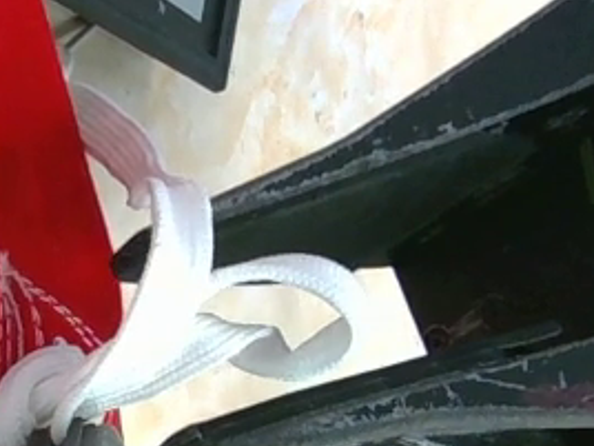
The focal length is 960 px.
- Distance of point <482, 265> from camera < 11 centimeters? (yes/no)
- no
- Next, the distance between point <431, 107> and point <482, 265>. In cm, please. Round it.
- They're about 5 centimeters apart.
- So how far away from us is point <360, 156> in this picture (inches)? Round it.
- 7 inches or so.
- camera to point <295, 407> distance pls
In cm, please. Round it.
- It's 15 centimeters away.
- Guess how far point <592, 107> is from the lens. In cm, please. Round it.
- Approximately 18 centimeters.
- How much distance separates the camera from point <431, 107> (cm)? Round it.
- About 17 centimeters from the camera.
